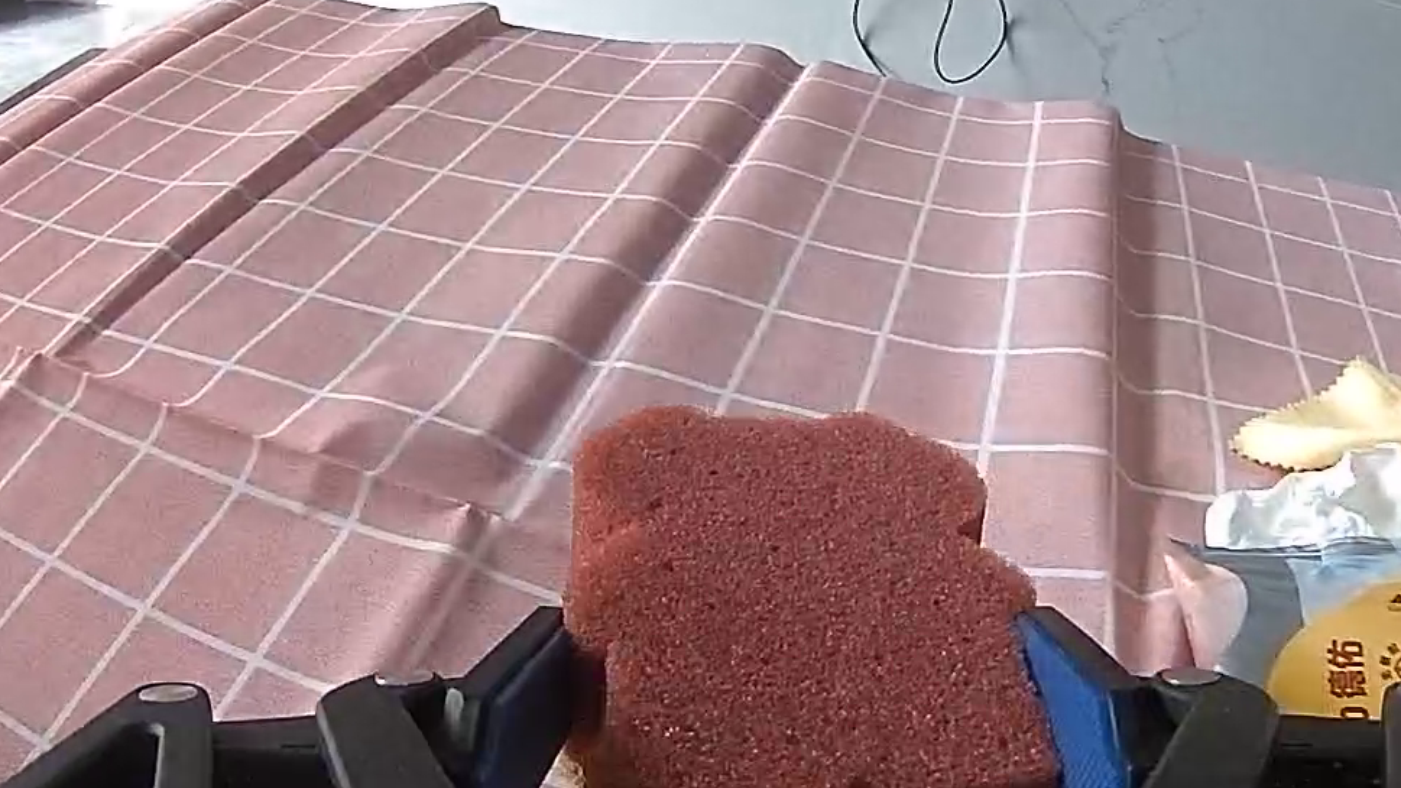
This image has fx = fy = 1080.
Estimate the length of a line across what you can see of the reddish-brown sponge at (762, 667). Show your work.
Actual span: about 5.2 cm
Opposite edges: (597, 671), (1019, 661)
Apparent span = sqrt((1019 - 597)^2 + (671 - 661)^2) = 422 px
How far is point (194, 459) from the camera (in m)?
0.268
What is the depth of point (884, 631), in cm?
13.6
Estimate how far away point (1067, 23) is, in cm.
134.4
